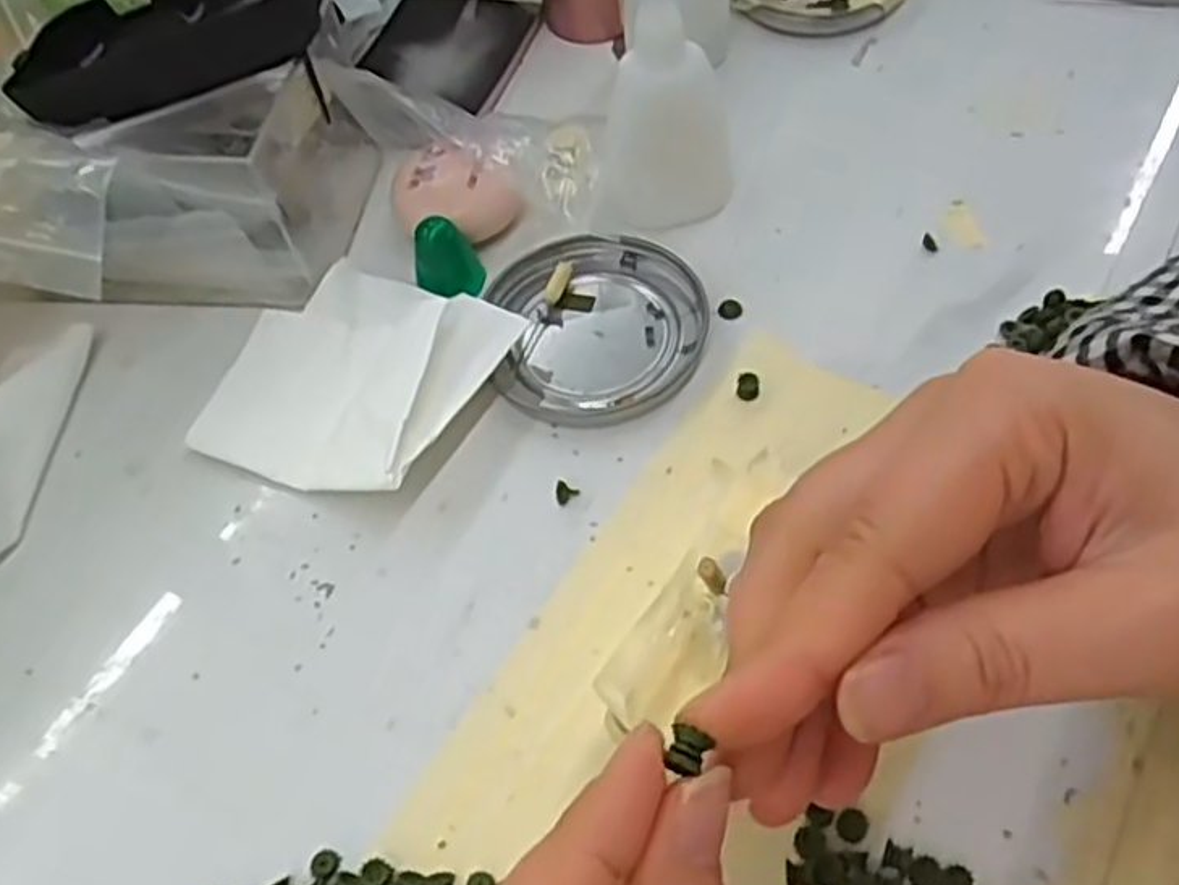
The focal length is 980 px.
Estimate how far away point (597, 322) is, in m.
0.33
